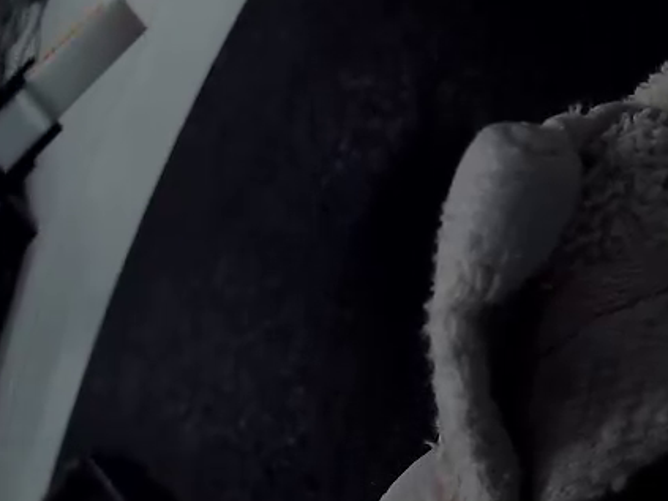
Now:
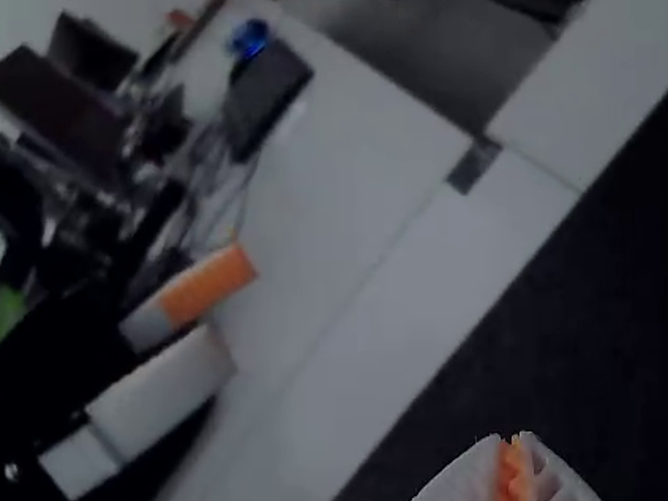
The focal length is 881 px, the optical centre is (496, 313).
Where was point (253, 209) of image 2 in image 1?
[47, 35]
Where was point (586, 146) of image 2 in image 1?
out of view
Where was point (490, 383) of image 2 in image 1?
[246, 87]
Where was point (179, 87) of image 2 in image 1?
out of view
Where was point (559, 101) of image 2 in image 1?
out of view
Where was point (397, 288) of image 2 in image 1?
[163, 40]
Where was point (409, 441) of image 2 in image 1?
[178, 184]
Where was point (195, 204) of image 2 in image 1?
[4, 58]
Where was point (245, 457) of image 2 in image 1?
[55, 275]
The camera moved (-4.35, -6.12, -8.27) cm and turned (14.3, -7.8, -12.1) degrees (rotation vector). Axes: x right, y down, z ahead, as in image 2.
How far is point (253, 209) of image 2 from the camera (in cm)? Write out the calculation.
In image 1: (47, 35)
Lens distortion: too large to triangulate
Estimated depth ≈ 105.0 cm
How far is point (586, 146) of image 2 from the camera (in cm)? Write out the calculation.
In image 1: out of view, so can't triangulate
Estimated depth ≈ 55.6 cm
